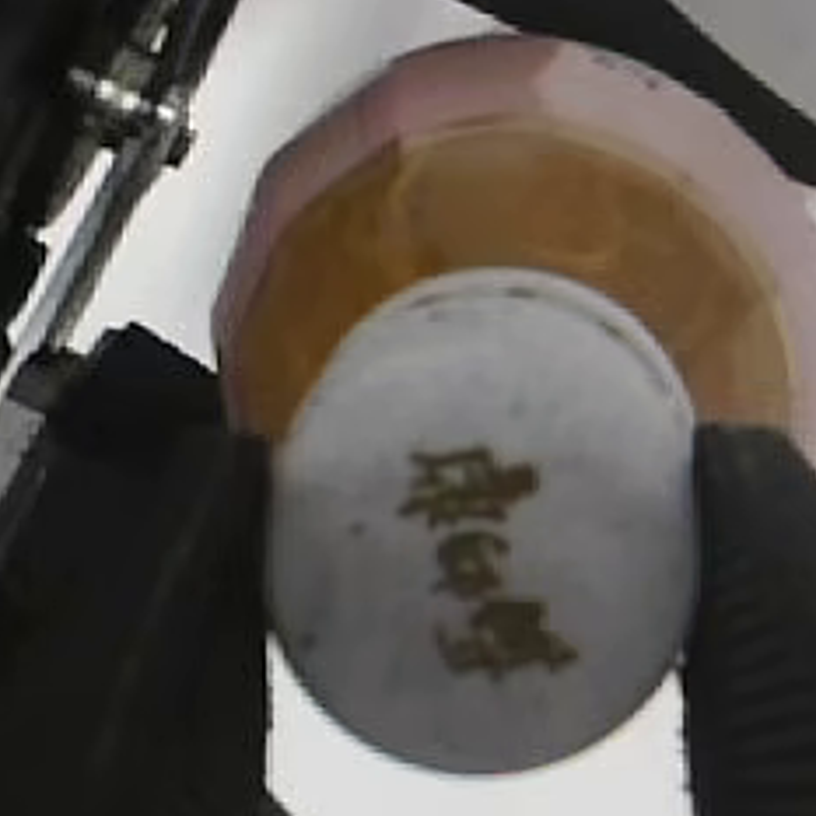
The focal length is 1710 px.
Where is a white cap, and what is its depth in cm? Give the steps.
Location: (481, 513)
Edge pixels: (481, 271), (481, 772)
Size in the image = 772 - 271 = 501 px
Real size ≈ 3.2 cm
Depth = focal length · real size / size in the image = 1710 · 3.2 / 501 = 10.9 cm
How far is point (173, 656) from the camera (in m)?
0.09
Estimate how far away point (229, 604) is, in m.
0.10
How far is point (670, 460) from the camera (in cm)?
10.7
